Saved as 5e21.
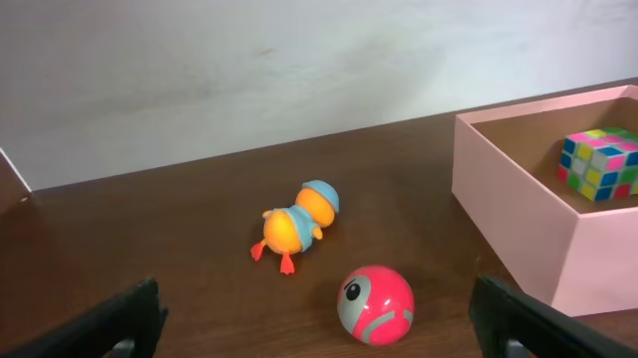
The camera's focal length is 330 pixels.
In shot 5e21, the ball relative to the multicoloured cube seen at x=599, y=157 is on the left.
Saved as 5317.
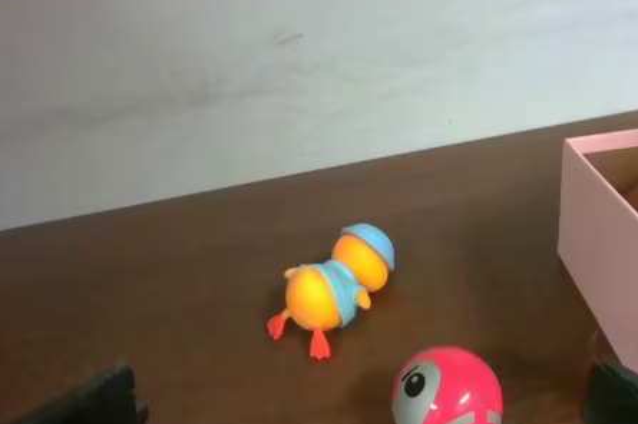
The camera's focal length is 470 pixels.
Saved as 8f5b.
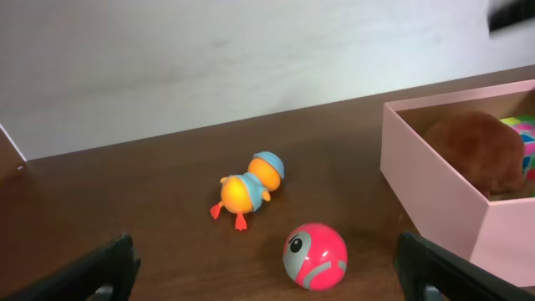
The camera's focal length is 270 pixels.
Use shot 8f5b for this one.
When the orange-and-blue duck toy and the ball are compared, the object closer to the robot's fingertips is the ball.
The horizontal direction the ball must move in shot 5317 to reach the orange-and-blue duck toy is left.
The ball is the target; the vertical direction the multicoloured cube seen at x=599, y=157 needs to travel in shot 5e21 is down.
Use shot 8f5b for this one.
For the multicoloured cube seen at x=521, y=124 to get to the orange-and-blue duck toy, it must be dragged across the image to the left.
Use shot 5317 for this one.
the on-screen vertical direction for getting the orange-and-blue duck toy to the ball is down
